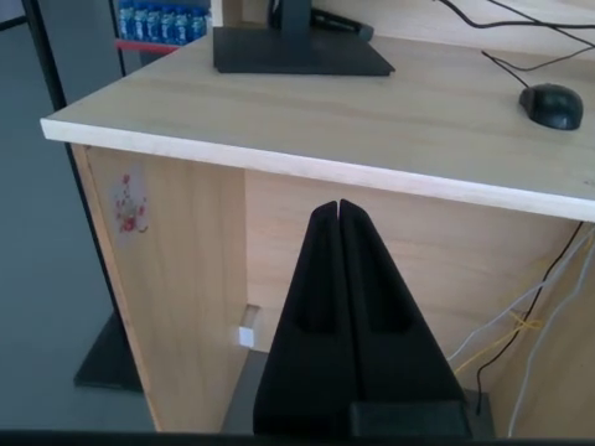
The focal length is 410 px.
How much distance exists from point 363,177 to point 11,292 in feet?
4.87

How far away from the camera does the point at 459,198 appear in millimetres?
324

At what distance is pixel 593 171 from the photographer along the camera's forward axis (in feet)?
1.16

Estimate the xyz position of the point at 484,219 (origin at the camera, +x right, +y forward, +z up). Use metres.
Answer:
(0.413, 0.890, 0.007)

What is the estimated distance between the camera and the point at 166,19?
1.72m

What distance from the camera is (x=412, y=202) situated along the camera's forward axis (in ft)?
2.93

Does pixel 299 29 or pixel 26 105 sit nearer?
pixel 299 29

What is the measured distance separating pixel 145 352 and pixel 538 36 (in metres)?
0.80

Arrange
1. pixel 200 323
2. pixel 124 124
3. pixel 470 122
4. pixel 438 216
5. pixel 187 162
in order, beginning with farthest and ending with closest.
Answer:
1. pixel 438 216
2. pixel 200 323
3. pixel 187 162
4. pixel 470 122
5. pixel 124 124

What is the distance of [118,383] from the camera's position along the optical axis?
1129 mm

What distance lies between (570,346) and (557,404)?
0.447 ft

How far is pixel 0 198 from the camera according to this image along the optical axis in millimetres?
1681

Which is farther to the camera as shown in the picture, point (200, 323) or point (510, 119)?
point (200, 323)

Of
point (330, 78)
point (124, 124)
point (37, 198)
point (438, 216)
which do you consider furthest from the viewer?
point (37, 198)

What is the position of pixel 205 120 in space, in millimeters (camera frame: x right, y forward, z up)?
(-86, 371, 93)

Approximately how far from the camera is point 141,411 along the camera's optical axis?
111.5cm

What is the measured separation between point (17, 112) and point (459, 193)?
97.69 inches

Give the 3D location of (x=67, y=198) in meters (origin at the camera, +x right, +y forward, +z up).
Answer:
(-0.967, 1.697, 0.101)

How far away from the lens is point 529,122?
44.1cm

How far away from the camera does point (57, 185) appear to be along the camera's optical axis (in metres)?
1.75

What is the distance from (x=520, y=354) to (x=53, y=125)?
3.670ft

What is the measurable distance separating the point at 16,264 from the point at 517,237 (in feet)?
5.28

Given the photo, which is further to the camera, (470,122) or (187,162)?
(187,162)
